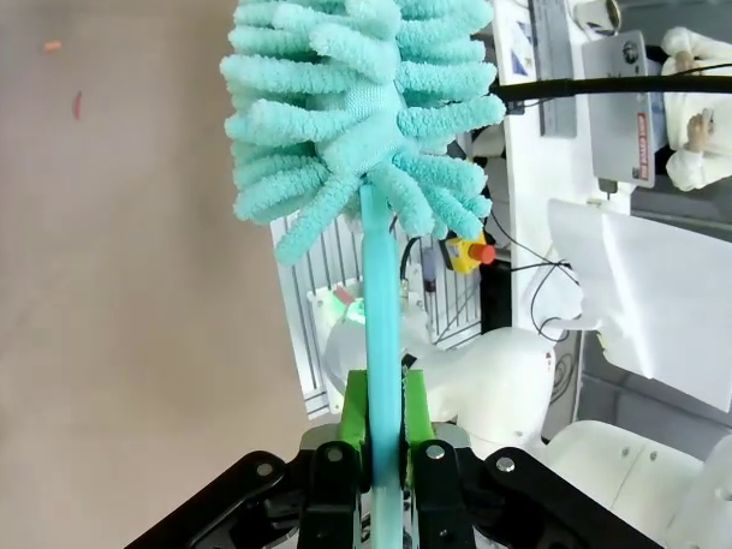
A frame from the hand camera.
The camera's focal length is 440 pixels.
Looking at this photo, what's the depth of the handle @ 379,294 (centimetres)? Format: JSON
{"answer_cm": 11.0}
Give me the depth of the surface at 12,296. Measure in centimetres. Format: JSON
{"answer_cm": 35.5}
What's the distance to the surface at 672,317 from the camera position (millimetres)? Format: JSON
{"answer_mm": 658}
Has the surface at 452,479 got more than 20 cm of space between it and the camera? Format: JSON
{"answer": false}
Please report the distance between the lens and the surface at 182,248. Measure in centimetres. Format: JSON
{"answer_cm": 46.0}
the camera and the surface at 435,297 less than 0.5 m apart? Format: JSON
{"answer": false}
